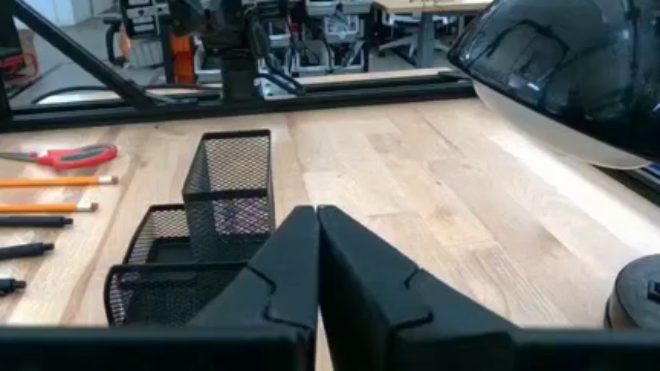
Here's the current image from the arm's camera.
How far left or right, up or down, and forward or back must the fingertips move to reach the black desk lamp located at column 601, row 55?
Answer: 12.8 centimeters right, 1.8 centimeters up, 10.5 centimeters forward
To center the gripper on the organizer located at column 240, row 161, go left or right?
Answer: left
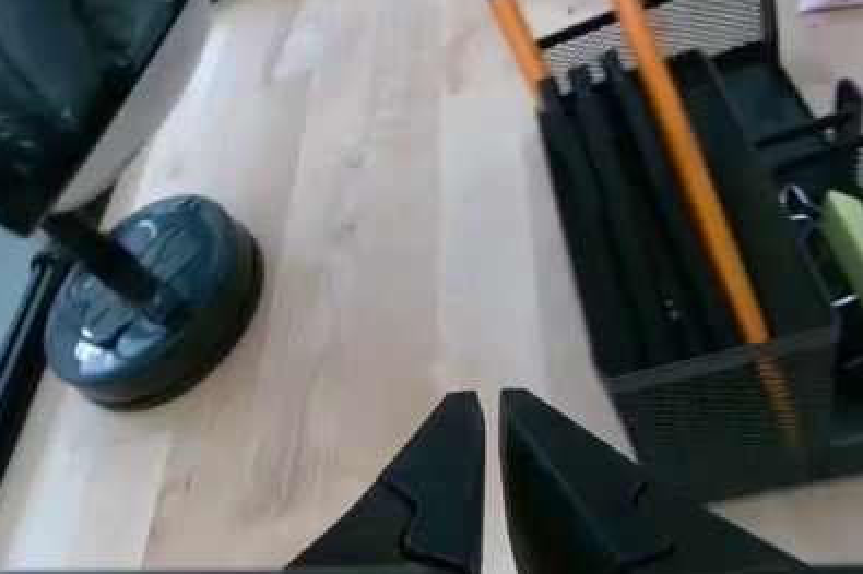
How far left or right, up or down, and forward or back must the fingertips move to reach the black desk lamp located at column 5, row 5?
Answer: 12.9 centimeters left, 6.3 centimeters up, 12.1 centimeters forward
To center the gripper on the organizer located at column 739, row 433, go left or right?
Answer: right
